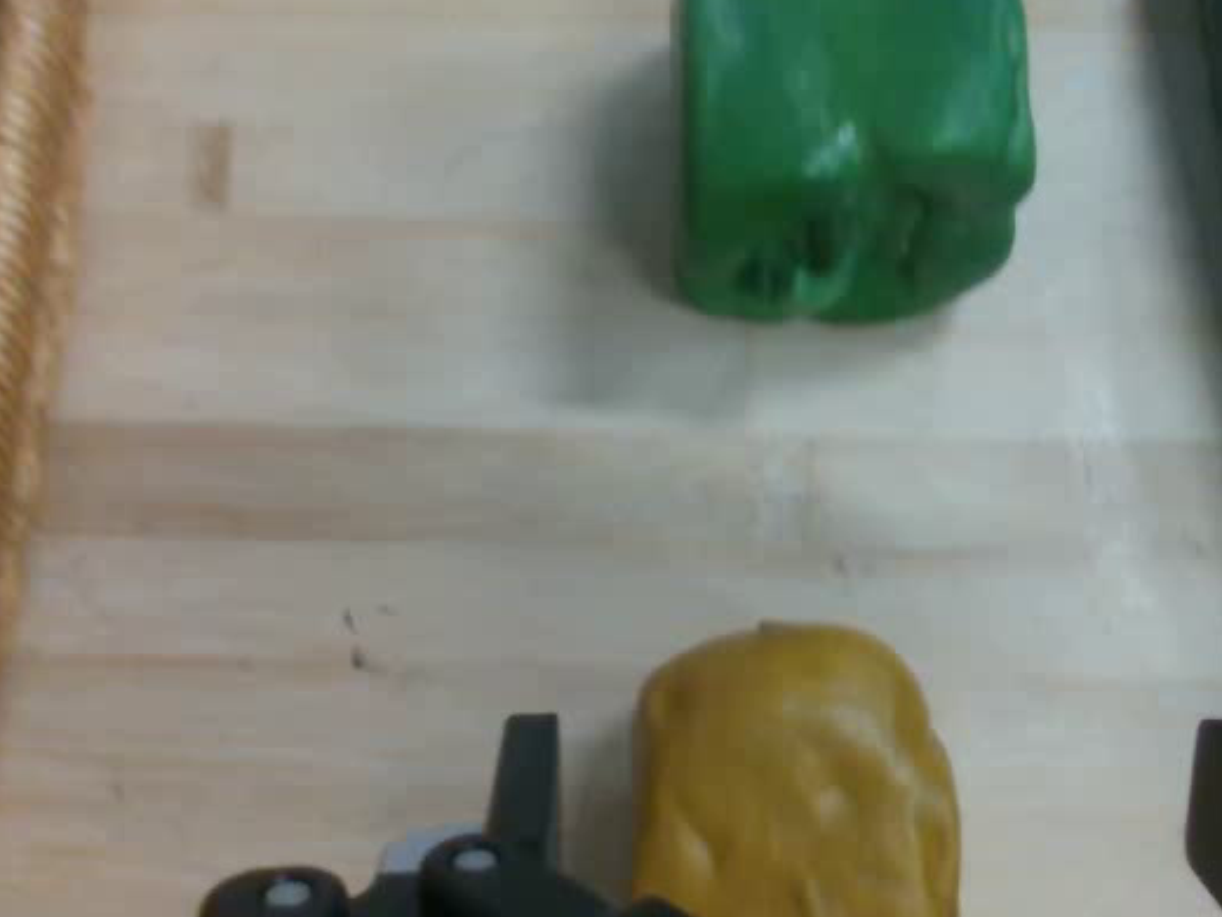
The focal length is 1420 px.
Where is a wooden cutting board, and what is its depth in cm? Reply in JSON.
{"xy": [410, 469], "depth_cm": 28.6}
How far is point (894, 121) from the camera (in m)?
0.241
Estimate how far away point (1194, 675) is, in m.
0.271
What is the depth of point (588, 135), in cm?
30.7
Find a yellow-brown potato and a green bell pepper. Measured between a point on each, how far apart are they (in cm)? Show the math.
Yellow-brown potato: at (802, 826), depth ≈ 22.0 cm
Green bell pepper: at (854, 69), depth ≈ 24.3 cm
Offset across the image ≈ 12.5 cm
Depth offset = 24.3 - 22.0 = 2.3 cm
Straight-line distance = √(offset across the image² + depth offset²) = √(12.5² + 2.3²) = 12.7 cm
